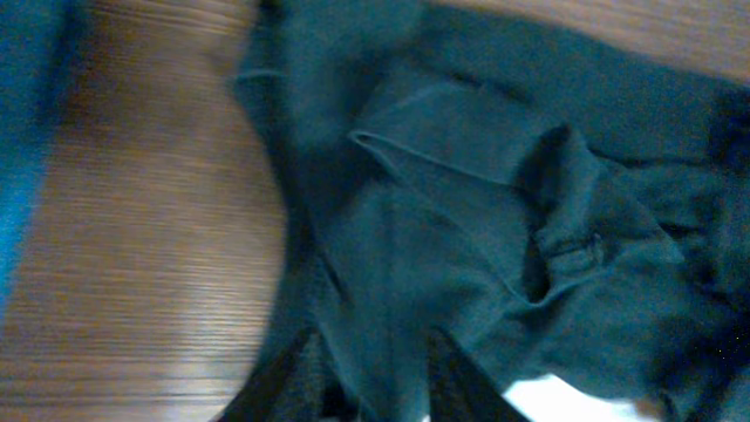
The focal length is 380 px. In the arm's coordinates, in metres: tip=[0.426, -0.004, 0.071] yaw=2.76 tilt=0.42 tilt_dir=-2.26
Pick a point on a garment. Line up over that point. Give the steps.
Garment: pixel (517, 199)
Spot straight below the gripper: (349, 275)
Offset right in the picture ≈ 0.082 m
Offset up in the picture ≈ 0.035 m
Picture right, in the arm's axes = (cos(yaw), sin(yaw)) = (cos(2.76), sin(2.76)) = (-0.928, 0.372)
Picture up, in the arm's axes = (-sin(yaw), cos(yaw)) = (-0.372, -0.928)
Move = offset right · picture right + offset up · picture up = 0.082 · (-0.928, 0.372) + 0.035 · (-0.372, -0.928) = (-0.089, -0.002) m
New position = tip + move = (0.426, -0.004) + (-0.089, -0.002) = (0.337, -0.006) m
Length of the move = √((-0.089)² + (-0.002)²) = 0.089 m
Lined up before the move (within 0.02 m)? 0.089 ≥ 0.02, so no
